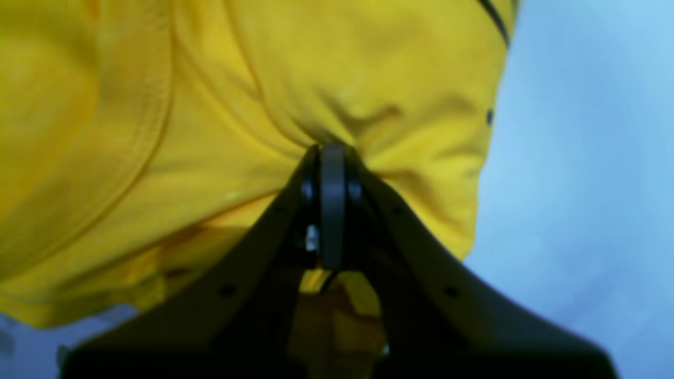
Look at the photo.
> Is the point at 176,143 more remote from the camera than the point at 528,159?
No
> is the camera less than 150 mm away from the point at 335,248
Yes
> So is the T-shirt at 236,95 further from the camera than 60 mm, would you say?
Yes
